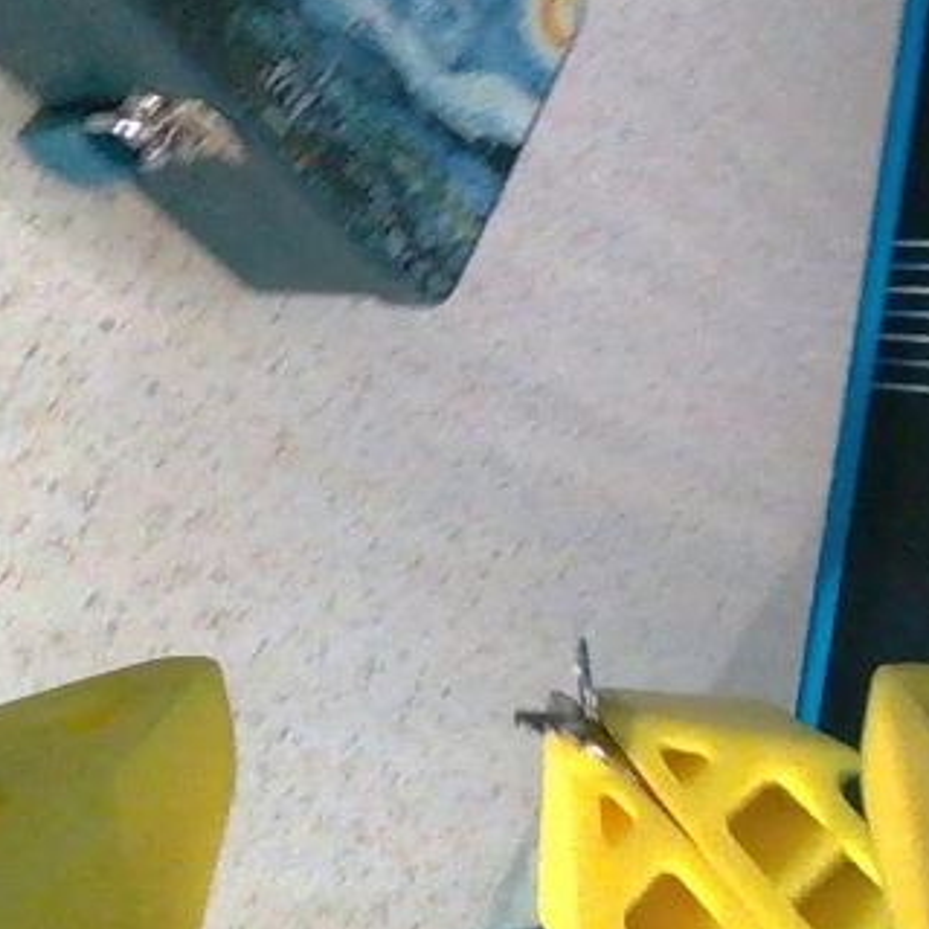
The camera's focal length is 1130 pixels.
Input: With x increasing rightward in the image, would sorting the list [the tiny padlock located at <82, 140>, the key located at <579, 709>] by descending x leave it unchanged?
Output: no
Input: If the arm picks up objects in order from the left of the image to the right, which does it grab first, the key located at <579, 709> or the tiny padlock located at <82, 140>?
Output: the tiny padlock
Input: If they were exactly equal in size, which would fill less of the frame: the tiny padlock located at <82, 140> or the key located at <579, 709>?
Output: the tiny padlock
